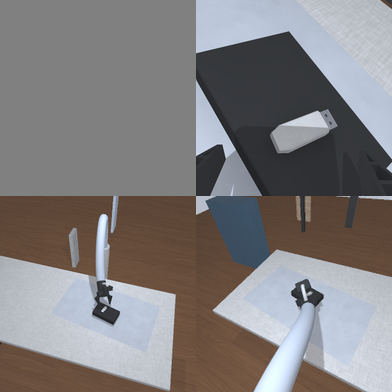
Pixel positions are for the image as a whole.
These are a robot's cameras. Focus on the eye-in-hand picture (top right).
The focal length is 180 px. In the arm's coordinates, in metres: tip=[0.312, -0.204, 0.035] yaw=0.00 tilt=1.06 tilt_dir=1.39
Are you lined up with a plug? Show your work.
Plug: at (302, 131)
Spot straight below the gripper: (284, 161)
Gap right in the image ≈ 0.007 m
Gap up in the image ≈ 0.017 m
Image right, in the arm's axes = (cos(yaw), sin(yaw)) = (cos(0.00), sin(0.00)) = (1.000, 0.000)
Image up, in the arm's axes = (-sin(yaw), cos(yaw)) = (0.000, 1.000)
Move = gap right · image right + gap up · image up = 0.007 · (1.000, 0.000) + 0.017 · (0.000, 1.000) = (0.007, 0.017) m
Goal = tip + move = (0.312, -0.204) + (0.007, 0.017) = (0.319, -0.187) m
Distance to move = √(0.007² + 0.017²) = 0.018 m
Lined up (within 0.02 m)? 0.018 < 0.02, so yes
